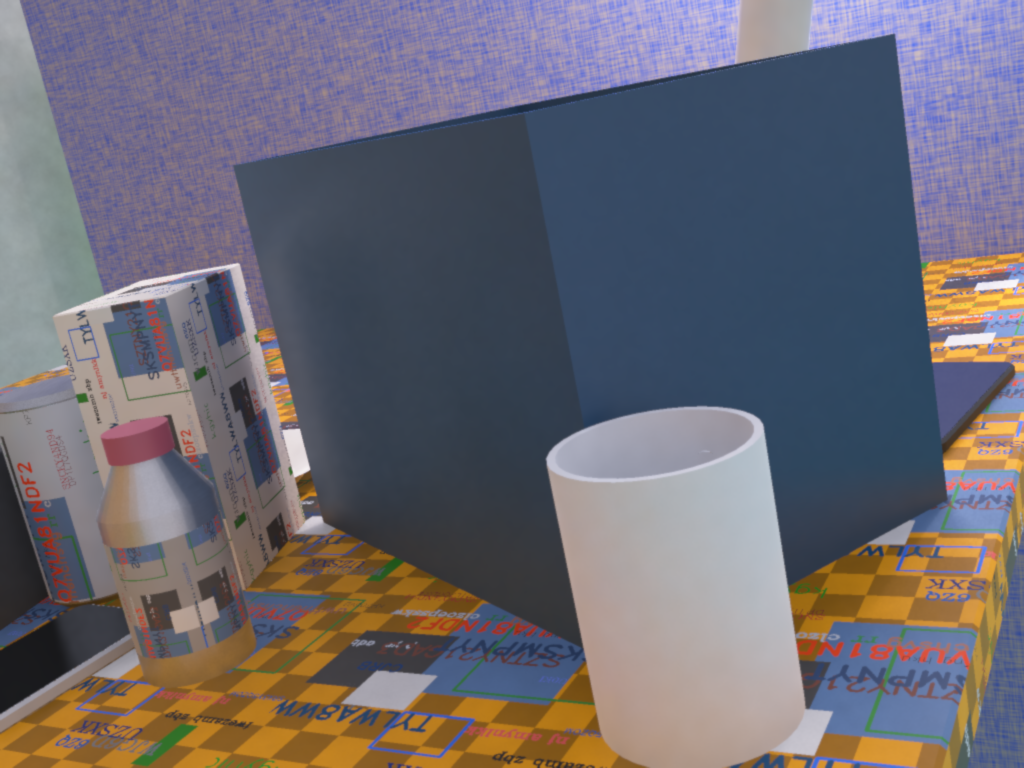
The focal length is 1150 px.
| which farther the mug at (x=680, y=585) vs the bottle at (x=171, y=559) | The bottle |
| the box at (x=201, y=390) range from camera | 606mm |
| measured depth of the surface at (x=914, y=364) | 533mm |
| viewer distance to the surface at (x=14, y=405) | 618mm |
